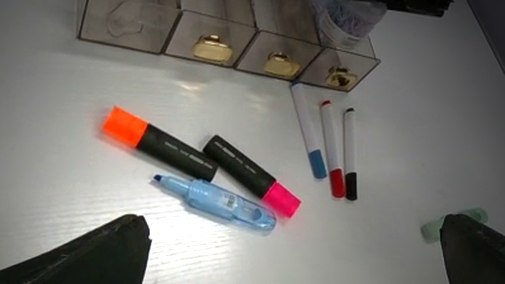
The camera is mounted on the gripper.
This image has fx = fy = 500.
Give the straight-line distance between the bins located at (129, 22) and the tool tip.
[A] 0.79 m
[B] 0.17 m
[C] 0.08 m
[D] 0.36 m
D
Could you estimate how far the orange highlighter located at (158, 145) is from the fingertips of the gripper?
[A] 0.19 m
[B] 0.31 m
B
